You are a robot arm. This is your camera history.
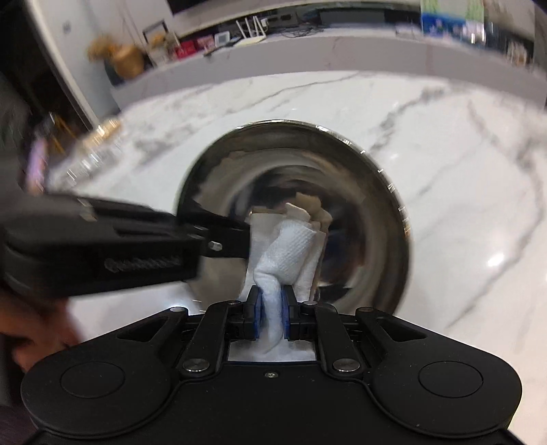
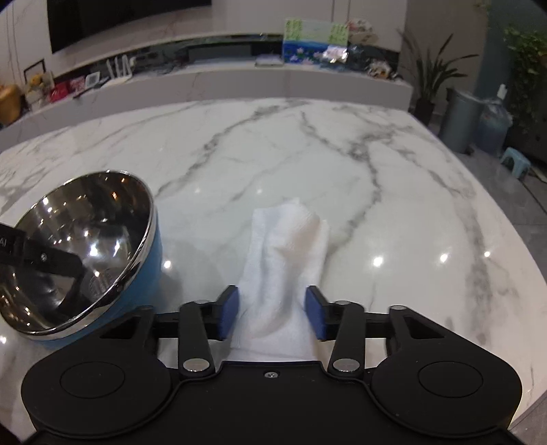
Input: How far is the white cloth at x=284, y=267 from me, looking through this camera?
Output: 5.5 in
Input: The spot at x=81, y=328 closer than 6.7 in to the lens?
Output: Yes
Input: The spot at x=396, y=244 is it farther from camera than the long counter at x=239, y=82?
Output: No
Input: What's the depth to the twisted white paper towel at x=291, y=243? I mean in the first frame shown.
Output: 5.3 in
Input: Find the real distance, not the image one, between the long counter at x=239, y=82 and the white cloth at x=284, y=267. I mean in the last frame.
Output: 51.7 in
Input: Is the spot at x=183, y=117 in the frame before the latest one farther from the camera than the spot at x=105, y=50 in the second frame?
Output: No
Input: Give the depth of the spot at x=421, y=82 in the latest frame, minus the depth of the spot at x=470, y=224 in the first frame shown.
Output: 40.9 in
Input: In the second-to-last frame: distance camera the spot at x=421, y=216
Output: 7.4 in
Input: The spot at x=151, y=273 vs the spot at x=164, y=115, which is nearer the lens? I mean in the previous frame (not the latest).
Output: The spot at x=151, y=273
